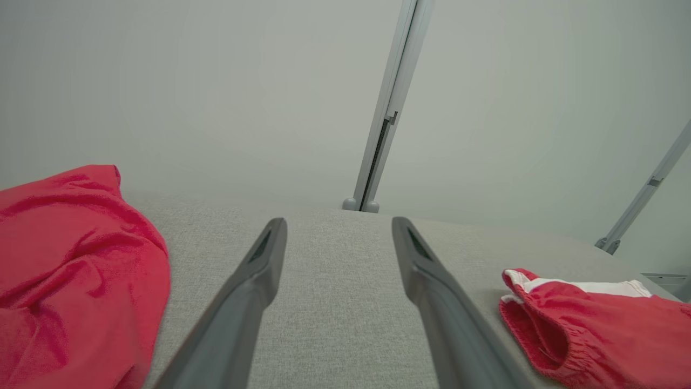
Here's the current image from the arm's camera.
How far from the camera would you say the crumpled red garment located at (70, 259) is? 0.196 m
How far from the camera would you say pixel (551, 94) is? 0.703 m
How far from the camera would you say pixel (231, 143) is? 0.649 m
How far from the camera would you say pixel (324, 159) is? 0.707 m
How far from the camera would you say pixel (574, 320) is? 0.238 m
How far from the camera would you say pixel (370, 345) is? 0.218 m
